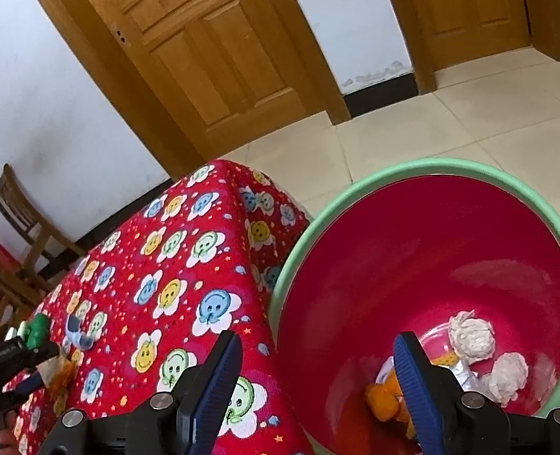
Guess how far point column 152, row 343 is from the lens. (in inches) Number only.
9.0
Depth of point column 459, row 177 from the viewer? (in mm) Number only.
226
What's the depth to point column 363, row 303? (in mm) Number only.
333
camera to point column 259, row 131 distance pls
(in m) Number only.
1.728
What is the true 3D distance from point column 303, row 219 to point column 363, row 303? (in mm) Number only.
224
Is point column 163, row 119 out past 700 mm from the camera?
Yes
